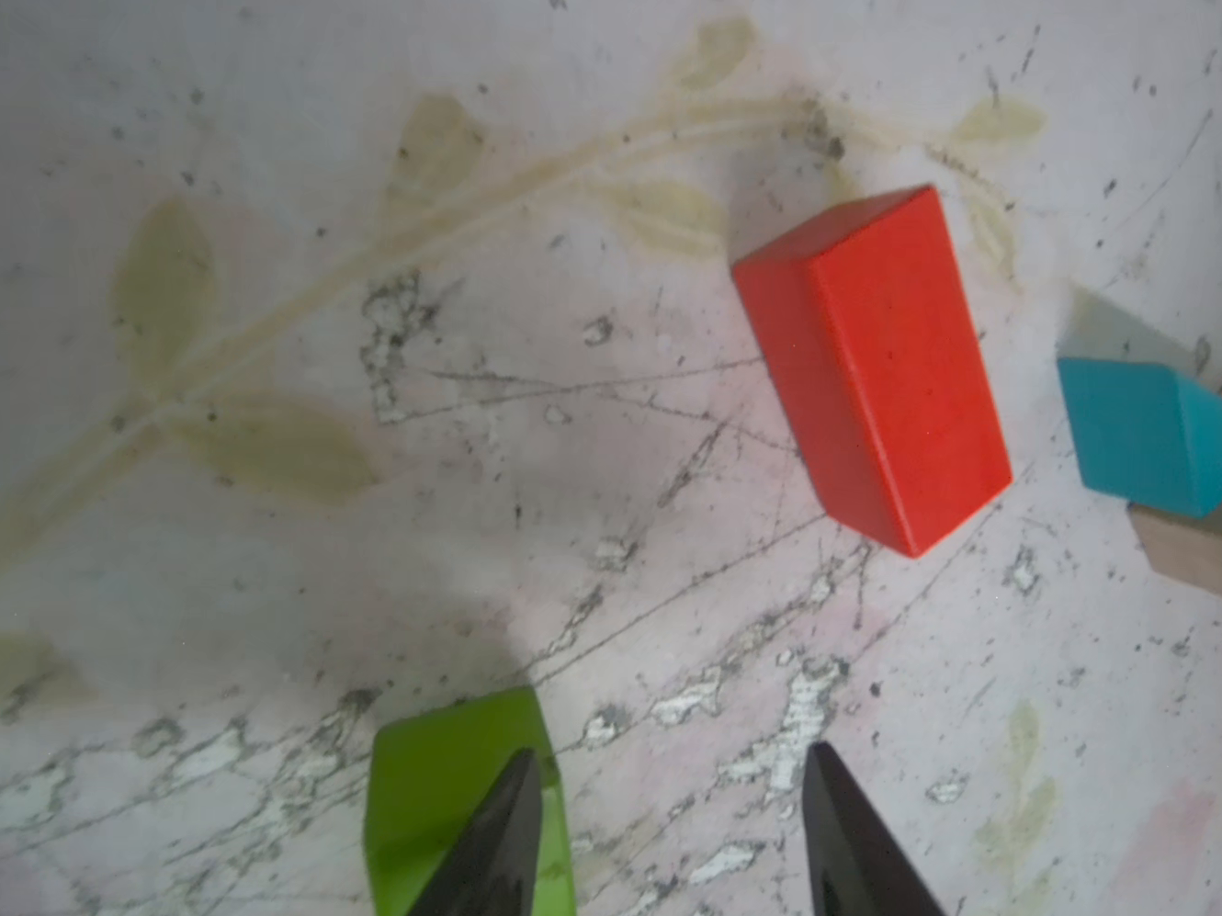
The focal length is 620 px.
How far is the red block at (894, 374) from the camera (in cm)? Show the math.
True span ≈ 3.8 cm
Opposite edges: (787, 414), (978, 344)
Apparent span = √((978 - 787)² + (414 - 344)²) = 203 px
Distance = focal length × true span / apparent span = 620 × 3.8 / 203 = 11.6 cm
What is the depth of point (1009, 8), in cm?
14.4
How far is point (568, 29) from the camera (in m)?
0.109
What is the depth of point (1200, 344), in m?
0.191
